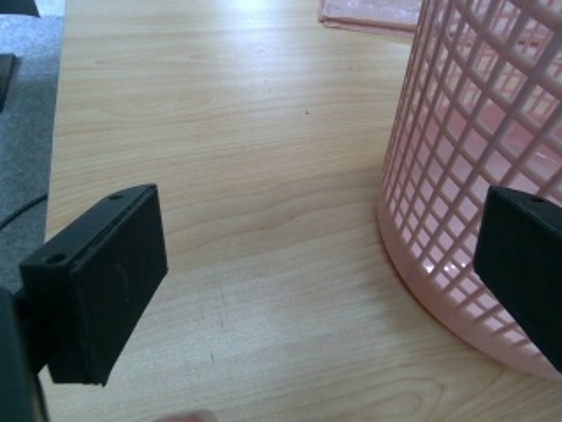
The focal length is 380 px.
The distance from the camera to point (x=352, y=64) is 13.7 in.
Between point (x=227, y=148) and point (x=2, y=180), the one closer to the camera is point (x=227, y=148).
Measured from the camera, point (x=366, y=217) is 9.6 in away.
